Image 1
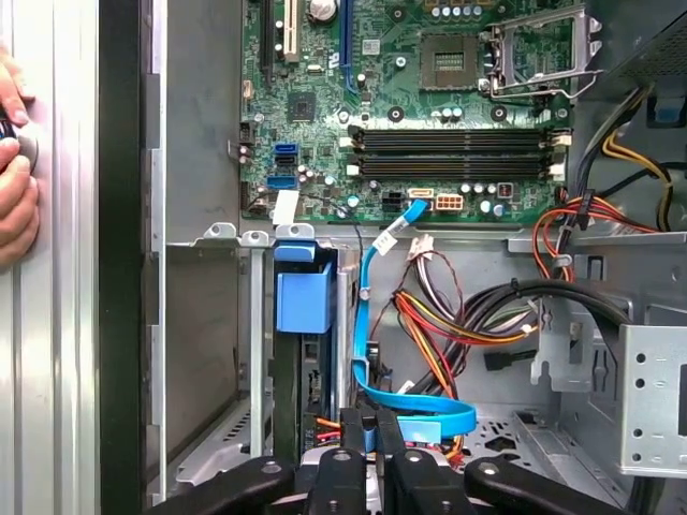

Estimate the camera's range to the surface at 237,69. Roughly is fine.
33 cm
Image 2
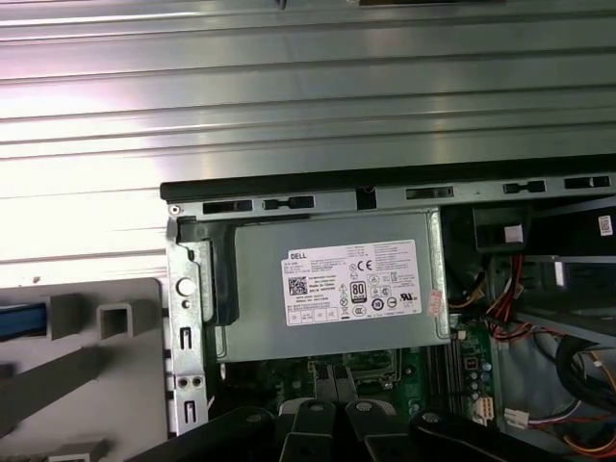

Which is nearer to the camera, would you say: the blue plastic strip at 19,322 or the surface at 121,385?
the blue plastic strip at 19,322
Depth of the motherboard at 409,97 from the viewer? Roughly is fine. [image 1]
31 cm
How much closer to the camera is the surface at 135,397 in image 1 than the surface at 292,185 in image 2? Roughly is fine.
3 cm
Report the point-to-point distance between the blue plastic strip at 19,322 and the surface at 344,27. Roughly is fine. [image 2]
40 cm
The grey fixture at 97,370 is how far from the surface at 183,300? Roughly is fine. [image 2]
23 cm
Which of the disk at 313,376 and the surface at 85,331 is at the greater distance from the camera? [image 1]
the surface at 85,331
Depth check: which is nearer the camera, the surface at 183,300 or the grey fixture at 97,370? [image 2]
the surface at 183,300
